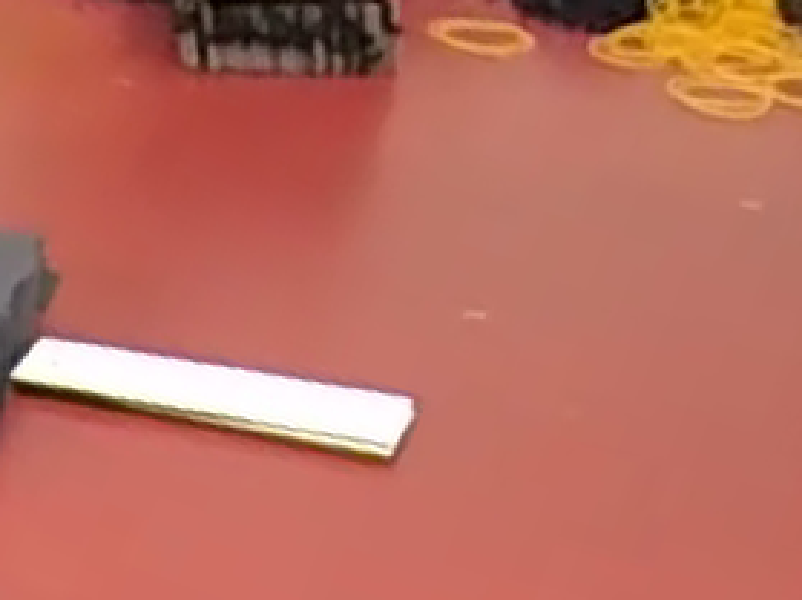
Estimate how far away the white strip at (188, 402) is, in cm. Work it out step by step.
Edges: (22, 355), (410, 431)
True size ≈ 12.9 cm
Size in the image = √((410 − 22)² + (431 − 355)²) = 395 px
Focal length ≈ 1930 px
Depth = focal length × true size / size in the image = 1930 × 12.9 / 395 = 63.0 cm
